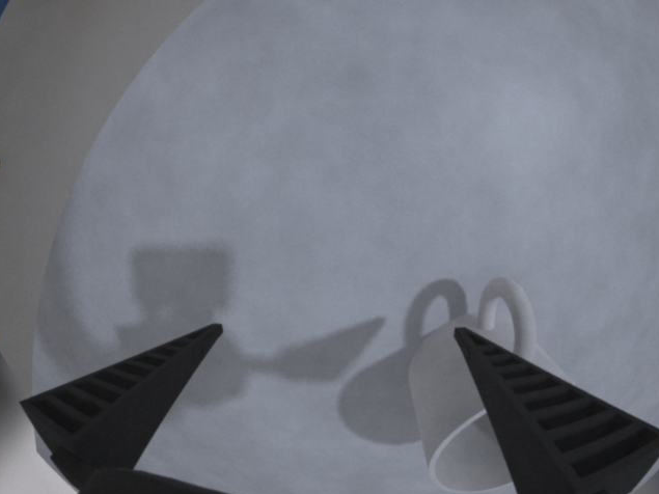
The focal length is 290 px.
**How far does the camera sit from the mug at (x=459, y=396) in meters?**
0.115 m

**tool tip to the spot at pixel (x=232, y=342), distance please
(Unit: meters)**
0.097 m

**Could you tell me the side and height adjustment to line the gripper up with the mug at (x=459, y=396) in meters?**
right: 0.056 m, then down: 0.029 m

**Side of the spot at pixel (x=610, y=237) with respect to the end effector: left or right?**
right

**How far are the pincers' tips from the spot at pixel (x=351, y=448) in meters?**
0.152 m

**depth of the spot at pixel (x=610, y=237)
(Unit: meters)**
0.161 m

